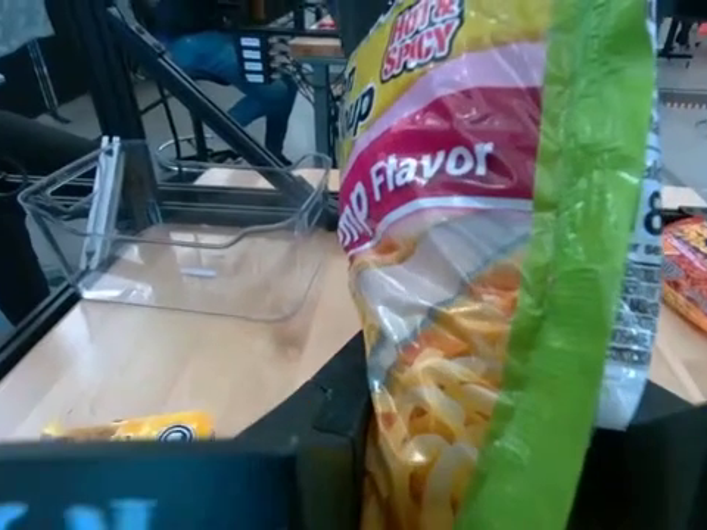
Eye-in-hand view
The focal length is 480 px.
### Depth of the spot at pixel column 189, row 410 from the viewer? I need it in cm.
Roughly 36.8 centimetres.

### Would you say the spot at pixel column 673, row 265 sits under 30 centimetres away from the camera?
No.

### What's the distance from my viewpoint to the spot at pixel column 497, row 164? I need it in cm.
Roughly 7.1 centimetres.

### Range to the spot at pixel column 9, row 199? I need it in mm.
Roughly 626 millimetres.

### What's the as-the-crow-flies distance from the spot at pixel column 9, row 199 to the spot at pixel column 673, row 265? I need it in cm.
Roughly 77.8 centimetres.

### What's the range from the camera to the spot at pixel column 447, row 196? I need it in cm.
Roughly 7.5 centimetres.

